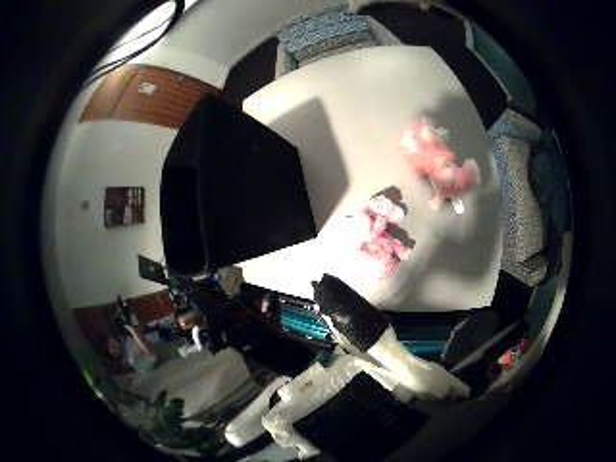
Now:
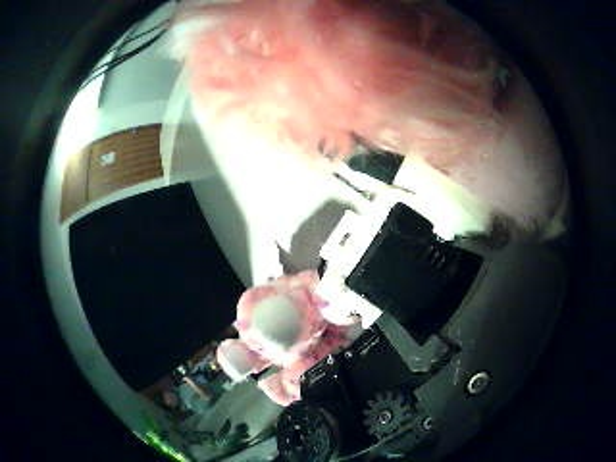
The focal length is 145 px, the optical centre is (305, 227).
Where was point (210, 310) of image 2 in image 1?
[300, 223]
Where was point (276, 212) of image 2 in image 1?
[370, 184]
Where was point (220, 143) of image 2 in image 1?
[348, 143]
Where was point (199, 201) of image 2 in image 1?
[302, 161]
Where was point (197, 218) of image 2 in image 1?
[300, 170]
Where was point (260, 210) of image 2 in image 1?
[362, 181]
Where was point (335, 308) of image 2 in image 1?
[395, 214]
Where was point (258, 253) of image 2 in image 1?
[347, 200]
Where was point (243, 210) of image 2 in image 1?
[349, 178]
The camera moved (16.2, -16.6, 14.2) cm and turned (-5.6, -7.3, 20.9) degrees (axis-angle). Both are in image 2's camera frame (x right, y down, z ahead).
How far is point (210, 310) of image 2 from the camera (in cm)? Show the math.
Match in image 1: (300, 223)
Lens distortion: too large to triangulate
Depth by eye ~ 17.4 cm
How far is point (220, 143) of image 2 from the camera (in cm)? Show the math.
Match in image 1: (348, 143)
Lens distortion: too large to triangulate
Depth by eye ~ 14.5 cm
